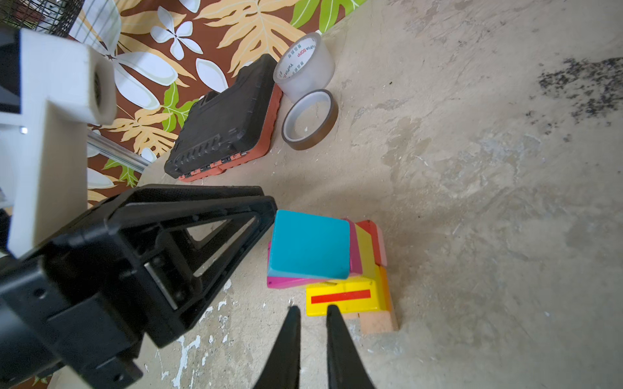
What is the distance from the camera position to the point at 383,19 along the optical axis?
0.340m

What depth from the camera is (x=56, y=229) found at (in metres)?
0.101

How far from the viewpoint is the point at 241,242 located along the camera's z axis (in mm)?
134

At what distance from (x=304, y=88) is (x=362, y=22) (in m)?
0.153

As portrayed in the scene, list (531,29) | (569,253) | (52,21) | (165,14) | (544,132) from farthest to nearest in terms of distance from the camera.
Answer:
(165,14) → (52,21) → (531,29) → (544,132) → (569,253)

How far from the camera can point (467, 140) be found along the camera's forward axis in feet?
0.637

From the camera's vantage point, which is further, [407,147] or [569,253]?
[407,147]

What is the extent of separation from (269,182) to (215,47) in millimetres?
368

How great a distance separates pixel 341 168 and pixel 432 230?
11.8 centimetres

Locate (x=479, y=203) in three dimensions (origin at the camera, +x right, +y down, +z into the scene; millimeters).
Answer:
(130, 7, 170)

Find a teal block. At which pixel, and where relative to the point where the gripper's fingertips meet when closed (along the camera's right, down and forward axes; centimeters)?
(310, 243), offset (0.1, -2.6, 2.2)

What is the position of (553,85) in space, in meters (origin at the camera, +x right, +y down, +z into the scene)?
(0.193, -0.081, 0.175)

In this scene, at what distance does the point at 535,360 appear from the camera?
0.406 feet

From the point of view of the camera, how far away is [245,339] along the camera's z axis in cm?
24.0

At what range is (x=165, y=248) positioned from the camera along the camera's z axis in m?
0.107

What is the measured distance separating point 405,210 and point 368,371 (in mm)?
124

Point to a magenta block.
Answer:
[292,281]

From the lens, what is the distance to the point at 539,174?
156 mm
